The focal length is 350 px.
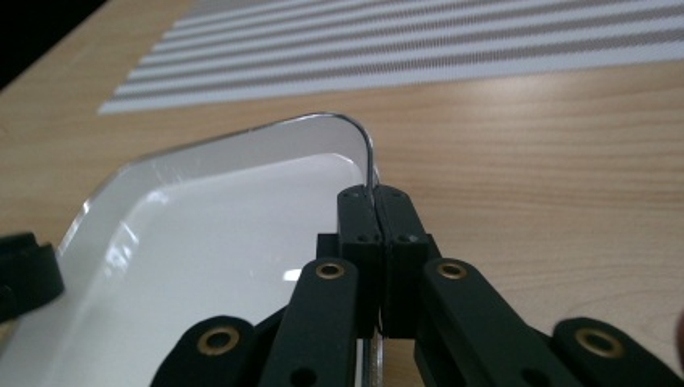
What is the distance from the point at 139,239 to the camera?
0.609ft

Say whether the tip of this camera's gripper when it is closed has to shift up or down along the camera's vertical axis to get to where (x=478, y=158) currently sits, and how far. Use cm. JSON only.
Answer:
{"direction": "up", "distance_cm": 2.3}

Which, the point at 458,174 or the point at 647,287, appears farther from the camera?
the point at 458,174

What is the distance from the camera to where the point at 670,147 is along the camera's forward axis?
0.475ft

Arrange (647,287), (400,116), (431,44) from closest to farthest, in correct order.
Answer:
(647,287)
(400,116)
(431,44)

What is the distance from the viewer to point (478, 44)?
21.9 cm

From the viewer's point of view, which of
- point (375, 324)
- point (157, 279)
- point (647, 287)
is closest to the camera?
point (375, 324)

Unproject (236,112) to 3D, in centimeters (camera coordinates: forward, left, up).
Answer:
(24.5, 7.3, 5.7)

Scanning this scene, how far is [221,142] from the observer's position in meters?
0.188

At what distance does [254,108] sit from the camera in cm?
24.1

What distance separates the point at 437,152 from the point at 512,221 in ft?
0.166

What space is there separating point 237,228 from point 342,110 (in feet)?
0.313

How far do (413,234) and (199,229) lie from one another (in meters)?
0.134

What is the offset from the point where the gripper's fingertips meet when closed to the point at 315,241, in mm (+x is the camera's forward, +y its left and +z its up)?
(39, 20, -14)

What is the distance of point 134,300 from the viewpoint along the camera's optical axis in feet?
0.539

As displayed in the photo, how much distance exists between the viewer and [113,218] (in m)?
0.187

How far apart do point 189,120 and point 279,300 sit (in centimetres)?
17.6

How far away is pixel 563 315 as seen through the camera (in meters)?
0.118

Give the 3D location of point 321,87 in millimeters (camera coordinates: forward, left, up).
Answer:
(235, 13, 71)

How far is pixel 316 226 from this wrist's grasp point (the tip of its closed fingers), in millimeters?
50

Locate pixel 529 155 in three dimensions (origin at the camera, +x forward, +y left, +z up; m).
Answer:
(0.160, -0.087, 0.017)

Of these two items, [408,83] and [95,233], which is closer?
[95,233]

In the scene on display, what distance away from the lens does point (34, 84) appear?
1.255ft

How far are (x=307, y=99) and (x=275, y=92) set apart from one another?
30 millimetres

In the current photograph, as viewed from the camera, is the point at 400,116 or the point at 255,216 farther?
the point at 400,116

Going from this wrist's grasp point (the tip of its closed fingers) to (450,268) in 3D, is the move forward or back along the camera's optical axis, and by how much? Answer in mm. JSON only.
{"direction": "back", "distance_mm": 41}

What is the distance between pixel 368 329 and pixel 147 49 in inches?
15.41
